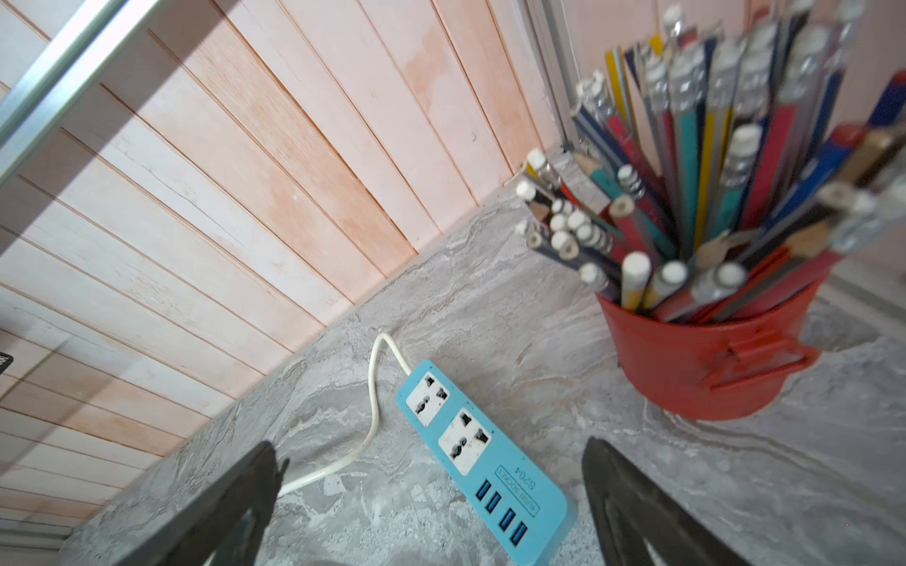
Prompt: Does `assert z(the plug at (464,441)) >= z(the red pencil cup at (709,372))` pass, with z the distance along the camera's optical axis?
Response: Yes

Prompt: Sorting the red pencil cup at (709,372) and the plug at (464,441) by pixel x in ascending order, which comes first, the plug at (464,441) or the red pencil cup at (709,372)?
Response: The plug

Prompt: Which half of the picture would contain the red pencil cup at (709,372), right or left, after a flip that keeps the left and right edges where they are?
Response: Right

